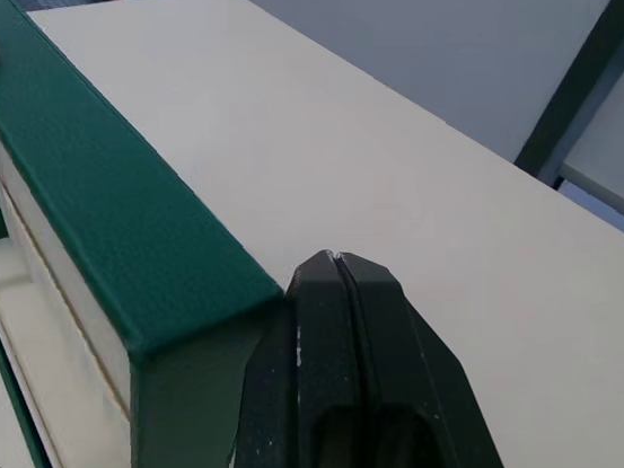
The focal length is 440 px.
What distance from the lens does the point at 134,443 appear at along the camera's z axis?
87 millimetres

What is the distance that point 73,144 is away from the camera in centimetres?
10.4

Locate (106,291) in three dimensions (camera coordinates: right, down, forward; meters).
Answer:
(-0.035, 0.010, 0.074)

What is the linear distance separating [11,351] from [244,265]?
0.20 meters

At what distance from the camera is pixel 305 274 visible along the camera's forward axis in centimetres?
8.6

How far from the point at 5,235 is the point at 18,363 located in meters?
0.09

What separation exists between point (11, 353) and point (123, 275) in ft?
0.62

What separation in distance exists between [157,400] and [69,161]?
0.190 feet

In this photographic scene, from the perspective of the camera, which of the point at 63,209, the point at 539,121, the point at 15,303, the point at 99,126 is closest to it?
the point at 63,209

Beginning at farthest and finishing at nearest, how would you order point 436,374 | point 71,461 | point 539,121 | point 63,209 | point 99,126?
point 539,121
point 71,461
point 99,126
point 63,209
point 436,374

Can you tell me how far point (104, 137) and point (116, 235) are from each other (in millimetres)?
38

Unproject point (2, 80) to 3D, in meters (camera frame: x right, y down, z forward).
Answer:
(-0.087, -0.043, 0.119)

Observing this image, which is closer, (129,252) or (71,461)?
(129,252)

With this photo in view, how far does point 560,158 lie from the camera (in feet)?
2.49

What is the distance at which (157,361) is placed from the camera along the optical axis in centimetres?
6.9

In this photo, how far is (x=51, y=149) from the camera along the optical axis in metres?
0.10

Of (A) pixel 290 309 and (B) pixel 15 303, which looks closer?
(A) pixel 290 309

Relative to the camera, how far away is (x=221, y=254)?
3.31 inches

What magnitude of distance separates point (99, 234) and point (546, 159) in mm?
810

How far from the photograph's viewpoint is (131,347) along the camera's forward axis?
0.07m

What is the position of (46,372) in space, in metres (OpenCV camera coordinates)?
(-0.131, 0.068, 0.212)

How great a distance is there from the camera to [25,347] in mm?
220

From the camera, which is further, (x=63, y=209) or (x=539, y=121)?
(x=539, y=121)
